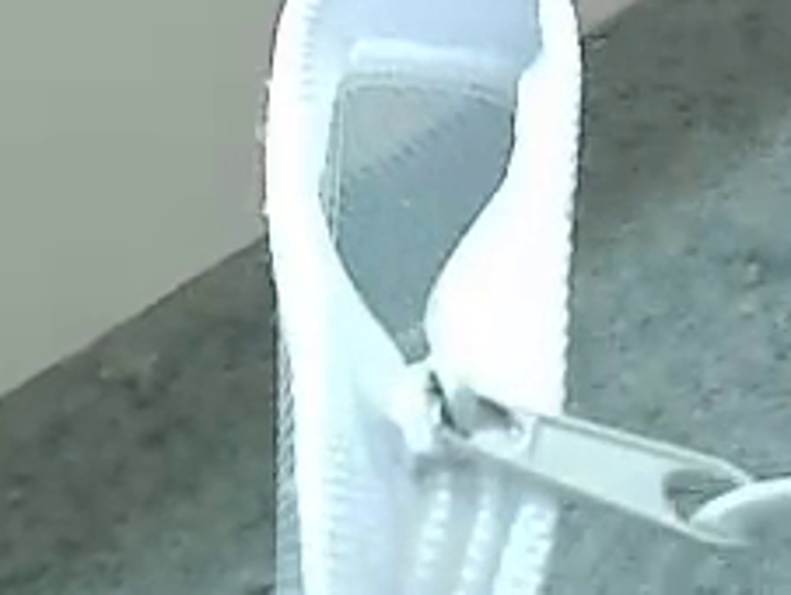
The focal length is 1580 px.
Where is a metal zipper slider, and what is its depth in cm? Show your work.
Position in the image: (642, 477)
Edge pixels: (424, 406), (706, 500)
Size in pixels = sqrt((706 - 424)^2 + (500 - 406)^2) = 297 px
Physical size ≈ 2.3 cm
Depth = focal length * physical size / size in pixels = 1580 * 2.3 / 297 = 12.2 cm
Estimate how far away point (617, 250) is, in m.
0.463
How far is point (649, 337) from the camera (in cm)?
43.2
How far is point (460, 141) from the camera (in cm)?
18.2
